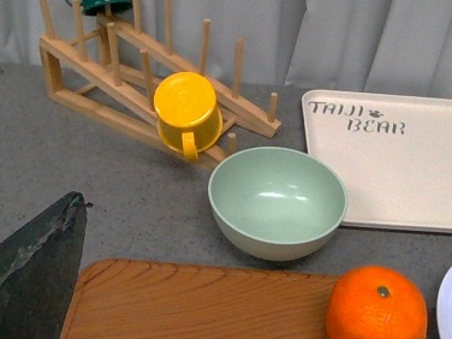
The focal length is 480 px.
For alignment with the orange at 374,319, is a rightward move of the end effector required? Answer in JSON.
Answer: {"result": true}
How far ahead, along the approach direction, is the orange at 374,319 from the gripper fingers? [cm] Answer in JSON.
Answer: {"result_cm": 14.6}
